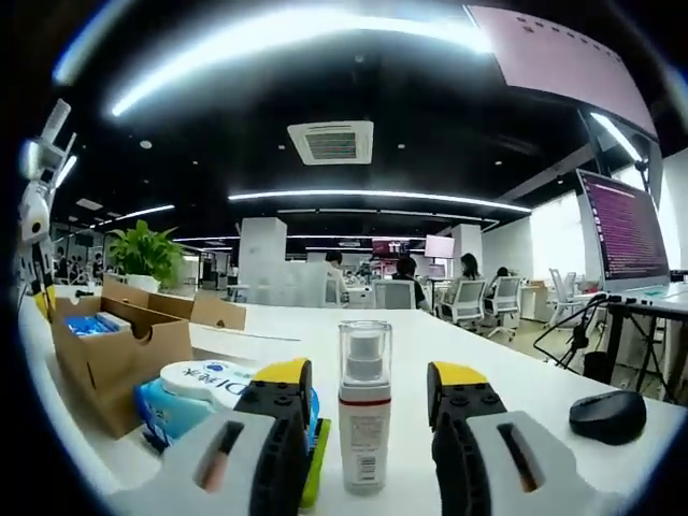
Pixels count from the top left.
Ranking the point at <316, 241> and the table at <516, 354> by depth, the farther comes out as the point at <316, 241>.
Ranking the point at <272, 119> and the point at <329, 186> by depth, the farther comes out as the point at <329, 186>.
Ranking the point at <333, 245> and the point at <240, 360> by depth, the farther comes out as the point at <333, 245>.
Looking through the camera, the point at <458, 178> is about eleven feet away.
The distance from the point at <329, 186> to the table at <516, 354> is twelve feet.
